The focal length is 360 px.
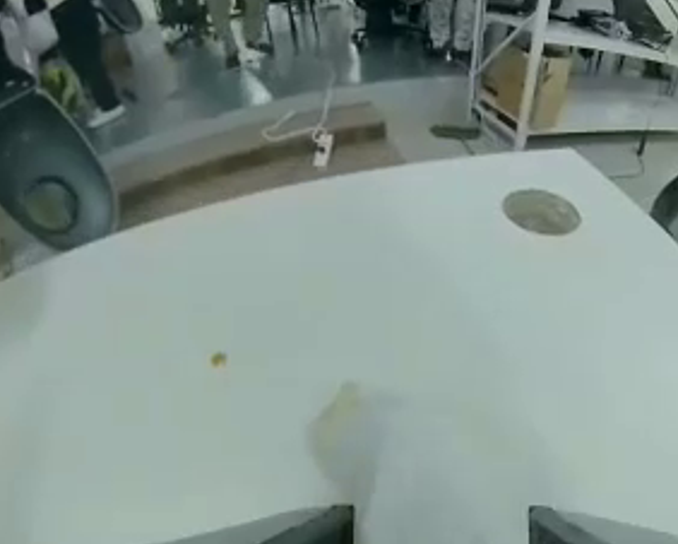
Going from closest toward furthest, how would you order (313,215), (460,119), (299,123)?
(313,215) → (299,123) → (460,119)

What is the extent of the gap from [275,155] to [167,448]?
1856 millimetres

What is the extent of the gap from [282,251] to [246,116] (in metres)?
2.145

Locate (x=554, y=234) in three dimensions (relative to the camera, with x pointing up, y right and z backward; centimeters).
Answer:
(3.0, 14.6, -22.5)

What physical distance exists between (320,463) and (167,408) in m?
0.092

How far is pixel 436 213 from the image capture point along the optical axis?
0.260 metres

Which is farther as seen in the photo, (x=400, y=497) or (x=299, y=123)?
(x=299, y=123)

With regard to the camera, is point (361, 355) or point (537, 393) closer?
point (537, 393)

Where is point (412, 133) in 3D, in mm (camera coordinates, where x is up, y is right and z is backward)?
(852, 418, -2177)

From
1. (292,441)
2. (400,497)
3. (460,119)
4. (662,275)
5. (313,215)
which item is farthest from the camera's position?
(460,119)

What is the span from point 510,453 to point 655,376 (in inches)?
3.70

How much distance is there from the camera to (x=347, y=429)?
15.6 cm

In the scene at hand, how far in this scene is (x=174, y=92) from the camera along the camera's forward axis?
2.758 m

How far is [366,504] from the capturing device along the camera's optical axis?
0.131 metres

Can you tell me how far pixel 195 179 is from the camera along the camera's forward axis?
1.872 meters

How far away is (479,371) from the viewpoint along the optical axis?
0.536ft

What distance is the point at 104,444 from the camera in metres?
0.175

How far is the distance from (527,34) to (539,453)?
209.1cm

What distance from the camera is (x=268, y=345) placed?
200 millimetres

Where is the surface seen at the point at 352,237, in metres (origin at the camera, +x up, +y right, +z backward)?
(0.024, 0.009, -0.255)

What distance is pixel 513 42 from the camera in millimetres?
1654

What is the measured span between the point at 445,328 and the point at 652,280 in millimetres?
147
